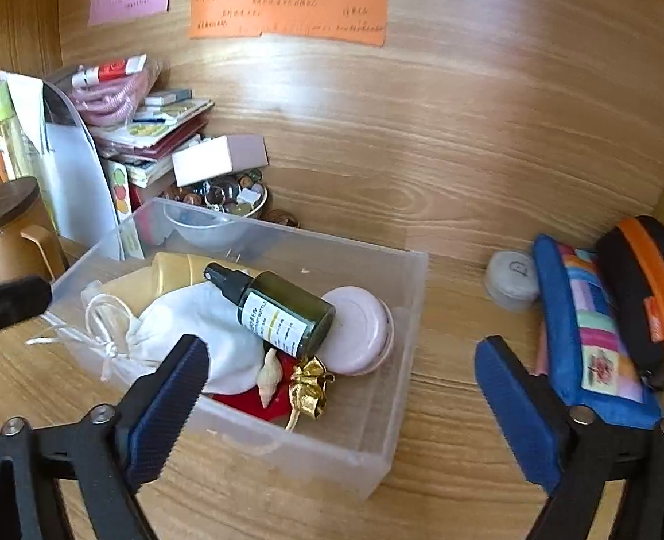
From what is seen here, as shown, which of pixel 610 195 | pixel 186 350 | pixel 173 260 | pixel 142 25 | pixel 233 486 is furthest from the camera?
pixel 142 25

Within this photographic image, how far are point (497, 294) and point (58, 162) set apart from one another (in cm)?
49.3

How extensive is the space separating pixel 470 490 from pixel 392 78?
1.103ft

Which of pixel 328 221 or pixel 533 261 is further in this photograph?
pixel 328 221

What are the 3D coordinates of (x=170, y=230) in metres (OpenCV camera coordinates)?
(-0.161, -0.038, 0.325)

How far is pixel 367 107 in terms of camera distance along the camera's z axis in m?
0.306

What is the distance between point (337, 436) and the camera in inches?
8.91

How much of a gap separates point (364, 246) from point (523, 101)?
196mm

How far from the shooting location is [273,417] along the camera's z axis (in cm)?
22.5

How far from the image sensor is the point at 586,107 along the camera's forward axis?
234mm

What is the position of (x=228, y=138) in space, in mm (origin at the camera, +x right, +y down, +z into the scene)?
(-95, -118, 295)

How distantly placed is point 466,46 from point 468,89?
40mm

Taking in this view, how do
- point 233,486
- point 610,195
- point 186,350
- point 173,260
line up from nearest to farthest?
point 186,350 → point 233,486 → point 173,260 → point 610,195

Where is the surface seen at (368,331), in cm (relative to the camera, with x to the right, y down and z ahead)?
(2.4, 4.0, 22.7)

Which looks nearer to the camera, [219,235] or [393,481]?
[393,481]

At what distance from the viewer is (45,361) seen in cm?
23.4

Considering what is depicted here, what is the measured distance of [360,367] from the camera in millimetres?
226

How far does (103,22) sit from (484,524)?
2.071 feet

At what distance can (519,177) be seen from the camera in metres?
0.300

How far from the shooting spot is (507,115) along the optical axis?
269mm

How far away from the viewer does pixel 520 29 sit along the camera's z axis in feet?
0.707

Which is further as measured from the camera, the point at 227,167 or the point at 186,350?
the point at 227,167

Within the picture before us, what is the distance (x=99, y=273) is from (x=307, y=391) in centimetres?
19.6
